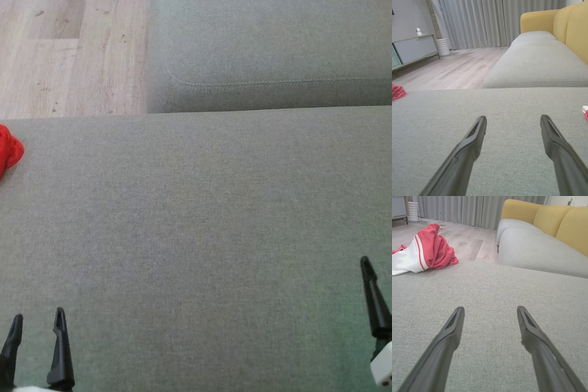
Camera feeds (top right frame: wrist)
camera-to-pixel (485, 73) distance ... 1.90 meters
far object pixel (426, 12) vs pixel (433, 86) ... pixel (426, 12)
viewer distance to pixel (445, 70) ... 2.32 meters
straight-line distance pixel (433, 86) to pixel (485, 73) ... 0.66 meters
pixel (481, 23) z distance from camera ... 3.65 meters
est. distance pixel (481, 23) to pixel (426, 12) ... 1.23 meters
